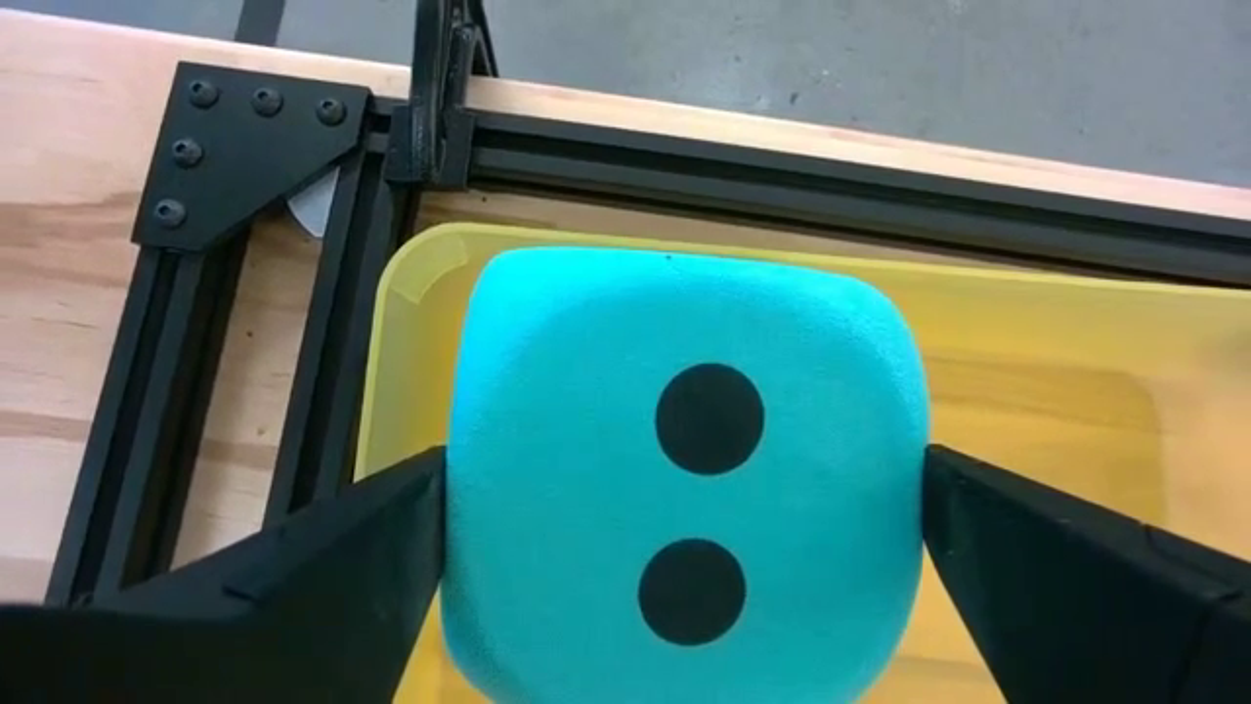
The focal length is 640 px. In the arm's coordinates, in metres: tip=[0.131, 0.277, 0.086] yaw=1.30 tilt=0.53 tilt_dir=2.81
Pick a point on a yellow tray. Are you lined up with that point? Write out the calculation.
Yellow tray: at (1087, 370)
Where the gripper would land: (689, 467)
Gap right in the image ≈ 0.151 m
Gap up in the image ≈ 0.033 m
Image right, in the arm's axes = (cos(yaw), sin(yaw)) = (cos(1.30), sin(1.30)) = (0.267, 0.964)
Image up, in the arm's axes = (-sin(yaw), cos(yaw)) = (-0.964, 0.267)
Move = gap right * image right + gap up * image up = 0.151 * (0.267, 0.964) + 0.033 * (-0.964, 0.267) = (0.009, 0.154) m
New position = tip + move = (0.131, 0.277) + (0.009, 0.154) = (0.140, 0.431) m
Length of the move = sqrt(0.009^2 + 0.154^2) = 0.154 m
Lined up (within 0.02 m)? 0.154 >= 0.02, so no
